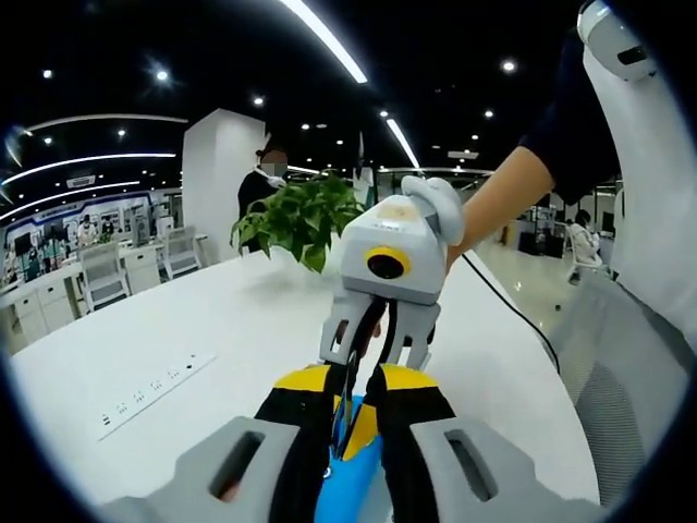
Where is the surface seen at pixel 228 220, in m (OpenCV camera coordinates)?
(-1.694, -0.567, 2.752)

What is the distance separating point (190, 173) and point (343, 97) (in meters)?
2.698

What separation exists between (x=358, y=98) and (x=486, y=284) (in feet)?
12.242

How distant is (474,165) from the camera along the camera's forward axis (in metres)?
4.964

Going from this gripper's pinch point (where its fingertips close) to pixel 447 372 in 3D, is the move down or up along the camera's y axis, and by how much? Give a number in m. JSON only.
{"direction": "down", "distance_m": 0.104}

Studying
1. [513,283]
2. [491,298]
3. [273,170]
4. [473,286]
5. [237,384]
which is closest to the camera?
[237,384]

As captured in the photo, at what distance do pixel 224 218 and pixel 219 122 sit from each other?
1.410 m

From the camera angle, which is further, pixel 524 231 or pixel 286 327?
pixel 524 231

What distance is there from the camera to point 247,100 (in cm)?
261.5

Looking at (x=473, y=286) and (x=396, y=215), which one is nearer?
(x=396, y=215)

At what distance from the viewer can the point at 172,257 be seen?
6.653ft

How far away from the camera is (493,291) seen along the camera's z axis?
0.569 meters

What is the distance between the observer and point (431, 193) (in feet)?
0.453

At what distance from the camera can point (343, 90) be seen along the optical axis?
2836 millimetres

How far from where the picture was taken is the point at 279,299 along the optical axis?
58.2 cm

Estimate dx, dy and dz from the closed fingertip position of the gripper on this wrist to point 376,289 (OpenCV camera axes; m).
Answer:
(0.013, -0.039, 0.047)

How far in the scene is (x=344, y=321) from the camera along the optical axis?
0.169m

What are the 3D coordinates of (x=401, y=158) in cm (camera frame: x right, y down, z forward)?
(121.6, -263.7, 533.2)

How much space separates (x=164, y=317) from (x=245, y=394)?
0.387 meters

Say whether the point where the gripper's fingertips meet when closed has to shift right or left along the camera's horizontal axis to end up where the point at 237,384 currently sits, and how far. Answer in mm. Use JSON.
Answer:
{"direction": "left", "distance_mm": 172}

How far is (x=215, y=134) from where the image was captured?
2.383m

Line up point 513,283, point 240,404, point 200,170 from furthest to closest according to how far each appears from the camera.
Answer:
point 513,283 → point 200,170 → point 240,404

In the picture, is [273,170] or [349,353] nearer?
[349,353]

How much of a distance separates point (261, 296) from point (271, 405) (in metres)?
0.579

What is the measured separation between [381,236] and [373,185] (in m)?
1.937

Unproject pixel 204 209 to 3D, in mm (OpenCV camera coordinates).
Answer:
(-2066, -731, 2646)

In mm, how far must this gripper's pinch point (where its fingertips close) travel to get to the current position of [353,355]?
40
